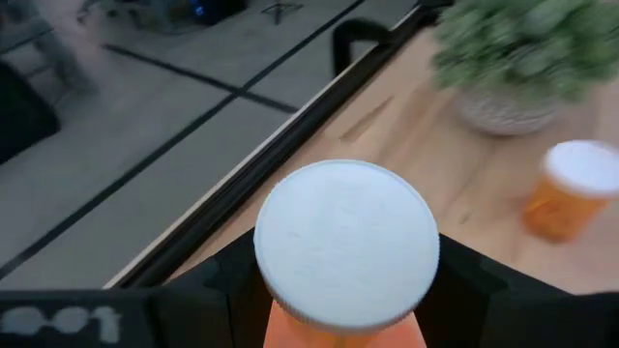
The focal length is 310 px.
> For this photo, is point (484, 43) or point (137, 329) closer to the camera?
point (137, 329)
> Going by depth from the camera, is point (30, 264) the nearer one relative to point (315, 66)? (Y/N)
Y
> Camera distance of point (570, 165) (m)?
about 0.202 m
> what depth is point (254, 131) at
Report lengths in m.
about 1.849 m
